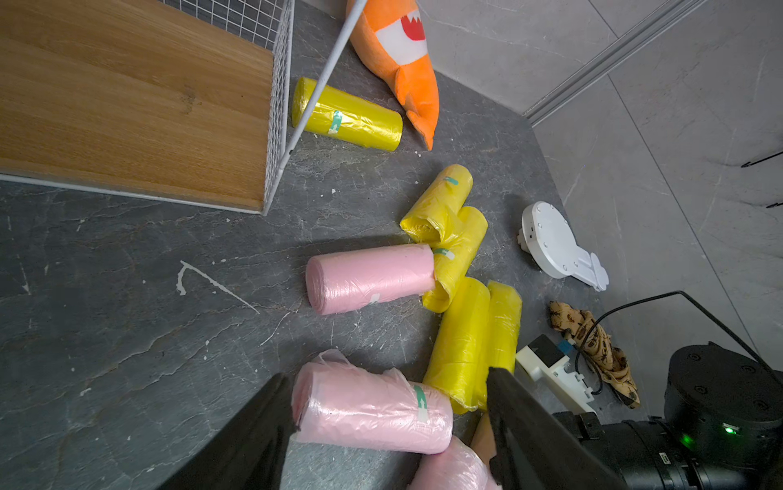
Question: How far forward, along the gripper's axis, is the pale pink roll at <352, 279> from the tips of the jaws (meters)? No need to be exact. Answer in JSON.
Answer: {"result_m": 0.13}

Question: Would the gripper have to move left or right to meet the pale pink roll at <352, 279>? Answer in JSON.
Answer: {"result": "left"}

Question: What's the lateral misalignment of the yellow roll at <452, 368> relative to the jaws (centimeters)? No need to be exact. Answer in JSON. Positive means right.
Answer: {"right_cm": 6}

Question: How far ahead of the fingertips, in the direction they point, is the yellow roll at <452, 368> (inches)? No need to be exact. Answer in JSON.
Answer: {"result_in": 5}

